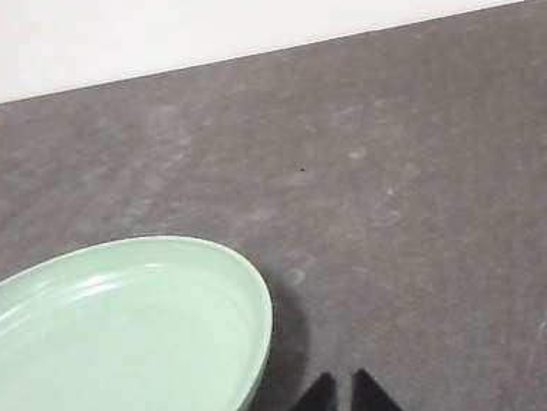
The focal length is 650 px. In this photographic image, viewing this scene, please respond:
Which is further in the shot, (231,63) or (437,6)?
(231,63)

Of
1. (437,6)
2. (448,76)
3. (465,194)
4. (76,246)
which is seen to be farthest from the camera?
(437,6)

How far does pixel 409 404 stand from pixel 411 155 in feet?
0.723

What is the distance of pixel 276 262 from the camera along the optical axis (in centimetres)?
37.4

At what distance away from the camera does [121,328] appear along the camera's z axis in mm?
358

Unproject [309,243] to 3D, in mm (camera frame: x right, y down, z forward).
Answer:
(21, 22, 381)

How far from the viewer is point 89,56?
2.461 ft

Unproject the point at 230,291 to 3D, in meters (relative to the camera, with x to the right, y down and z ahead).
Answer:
(-0.022, 0.045, 0.339)

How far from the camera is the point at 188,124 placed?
1.957 ft

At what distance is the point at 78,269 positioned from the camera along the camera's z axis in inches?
15.22

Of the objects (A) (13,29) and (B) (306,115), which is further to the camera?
(A) (13,29)

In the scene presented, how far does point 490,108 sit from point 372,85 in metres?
0.127

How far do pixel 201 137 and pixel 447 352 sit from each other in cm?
34.2

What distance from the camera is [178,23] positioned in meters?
0.717

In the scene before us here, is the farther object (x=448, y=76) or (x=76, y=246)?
(x=448, y=76)

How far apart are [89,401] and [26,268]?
0.161 m

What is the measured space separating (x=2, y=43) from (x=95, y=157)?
0.257m

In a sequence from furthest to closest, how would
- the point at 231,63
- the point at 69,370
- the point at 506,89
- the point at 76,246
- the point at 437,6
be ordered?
the point at 231,63, the point at 437,6, the point at 506,89, the point at 76,246, the point at 69,370

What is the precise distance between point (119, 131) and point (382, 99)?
249mm

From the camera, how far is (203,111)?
24.27 inches

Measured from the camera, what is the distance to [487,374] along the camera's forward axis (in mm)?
261

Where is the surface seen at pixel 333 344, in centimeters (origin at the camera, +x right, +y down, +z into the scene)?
(2.8, 6.6, 30.2)

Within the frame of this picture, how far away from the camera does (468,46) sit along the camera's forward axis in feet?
1.941
